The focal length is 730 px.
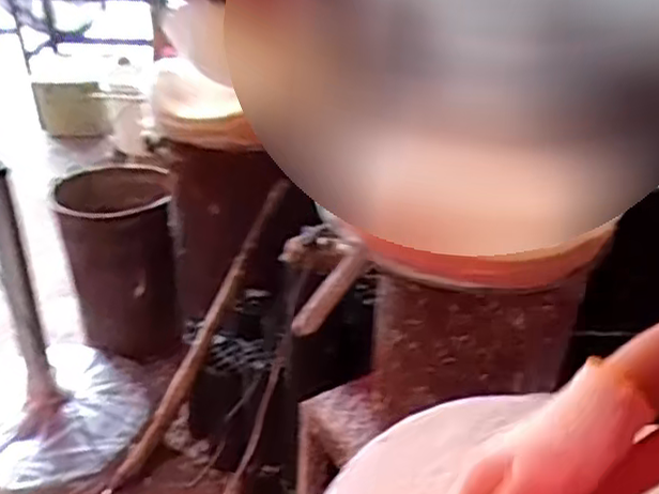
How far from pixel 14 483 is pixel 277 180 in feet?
2.72

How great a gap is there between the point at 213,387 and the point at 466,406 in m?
0.96

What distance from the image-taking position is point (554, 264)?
819 millimetres

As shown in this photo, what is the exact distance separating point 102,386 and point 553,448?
5.060 ft

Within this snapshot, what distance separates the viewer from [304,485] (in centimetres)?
128.8

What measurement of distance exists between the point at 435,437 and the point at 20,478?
4.039 feet

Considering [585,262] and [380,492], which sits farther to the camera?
[585,262]

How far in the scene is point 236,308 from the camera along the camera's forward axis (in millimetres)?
1587

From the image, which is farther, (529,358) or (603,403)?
(529,358)

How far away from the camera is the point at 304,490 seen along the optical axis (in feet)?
4.22

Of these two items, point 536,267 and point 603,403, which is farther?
point 536,267

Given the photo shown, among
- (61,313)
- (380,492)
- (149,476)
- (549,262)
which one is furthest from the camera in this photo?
(61,313)

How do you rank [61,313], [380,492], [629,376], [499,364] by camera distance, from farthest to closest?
[61,313]
[499,364]
[380,492]
[629,376]

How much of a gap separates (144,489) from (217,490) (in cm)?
15.4

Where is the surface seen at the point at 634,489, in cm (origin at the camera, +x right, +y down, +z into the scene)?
(18.0, 14.3, 42.1)

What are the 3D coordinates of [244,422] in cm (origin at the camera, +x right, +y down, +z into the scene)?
(-17.0, 35.4, 148.2)

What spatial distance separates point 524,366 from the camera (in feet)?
3.14

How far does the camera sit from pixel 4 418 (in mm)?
1675

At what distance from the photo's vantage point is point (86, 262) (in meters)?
1.84

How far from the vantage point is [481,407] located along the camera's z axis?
2.134 feet

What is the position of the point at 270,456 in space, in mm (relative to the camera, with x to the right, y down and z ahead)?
(-120, 425, 1495)

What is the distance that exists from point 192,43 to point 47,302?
1.02 meters

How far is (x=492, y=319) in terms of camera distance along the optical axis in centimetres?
88.1
